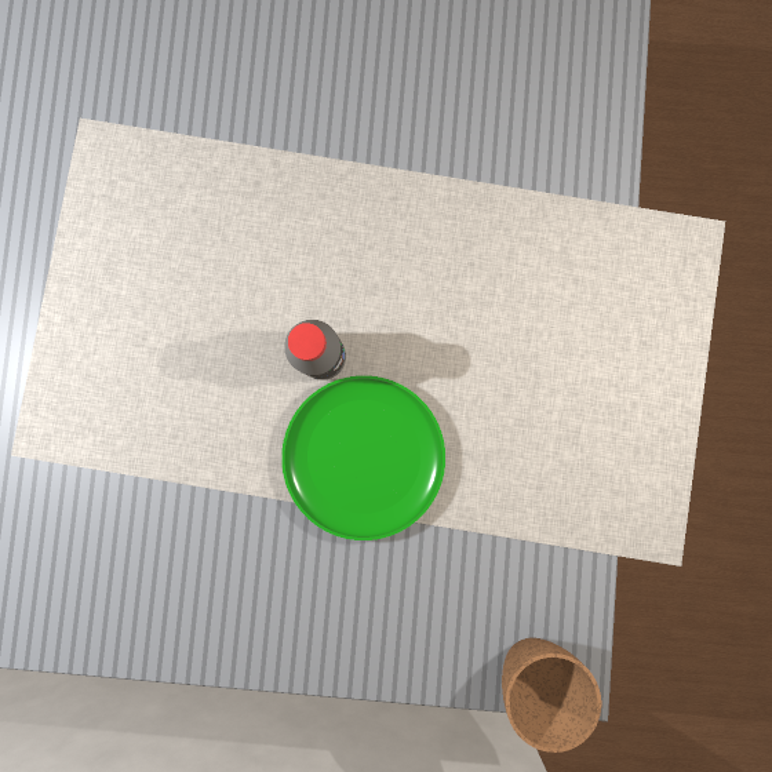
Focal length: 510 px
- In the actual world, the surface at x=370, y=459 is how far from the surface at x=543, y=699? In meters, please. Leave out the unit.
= 0.29
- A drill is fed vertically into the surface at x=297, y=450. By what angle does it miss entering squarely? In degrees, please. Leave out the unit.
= 22
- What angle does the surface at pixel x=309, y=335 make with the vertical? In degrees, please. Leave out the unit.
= 90
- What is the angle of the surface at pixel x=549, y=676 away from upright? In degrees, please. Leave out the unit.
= 90
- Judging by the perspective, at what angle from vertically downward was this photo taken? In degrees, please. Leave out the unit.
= 3
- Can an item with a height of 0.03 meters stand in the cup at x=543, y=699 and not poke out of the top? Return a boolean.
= True
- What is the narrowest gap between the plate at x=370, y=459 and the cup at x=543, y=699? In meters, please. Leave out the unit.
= 0.15
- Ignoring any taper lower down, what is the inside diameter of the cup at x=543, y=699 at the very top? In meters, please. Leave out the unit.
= 0.08
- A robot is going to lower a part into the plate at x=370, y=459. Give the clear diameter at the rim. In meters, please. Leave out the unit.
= 0.16
